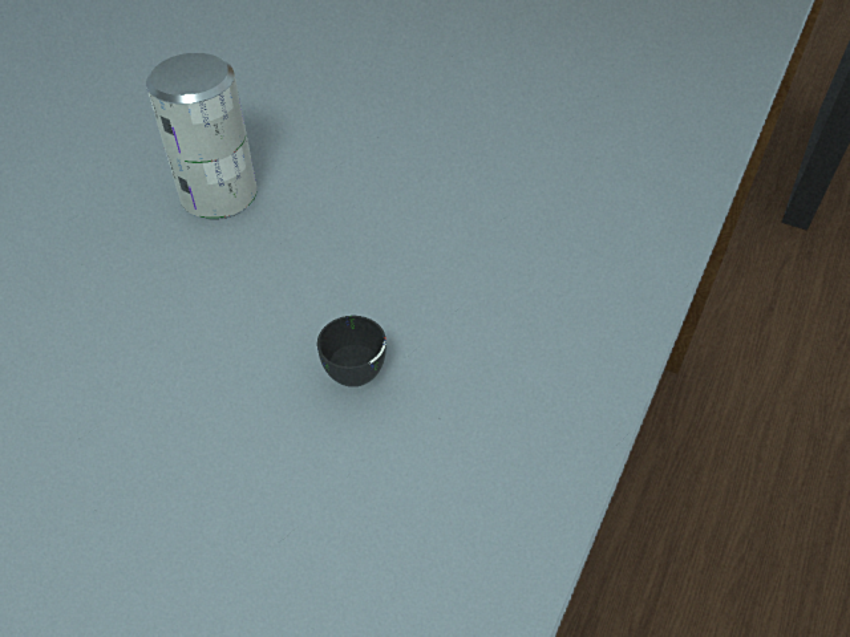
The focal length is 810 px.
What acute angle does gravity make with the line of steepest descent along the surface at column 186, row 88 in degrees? 89
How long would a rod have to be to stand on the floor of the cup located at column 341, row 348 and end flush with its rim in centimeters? 2.6
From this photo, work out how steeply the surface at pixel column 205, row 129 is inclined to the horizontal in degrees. 90
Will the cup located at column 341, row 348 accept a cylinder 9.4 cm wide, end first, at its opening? Nope.
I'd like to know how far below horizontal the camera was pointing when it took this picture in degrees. 49
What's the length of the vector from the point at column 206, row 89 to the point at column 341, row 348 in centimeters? 21.7
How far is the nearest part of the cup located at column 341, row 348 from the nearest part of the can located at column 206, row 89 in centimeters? 17.2
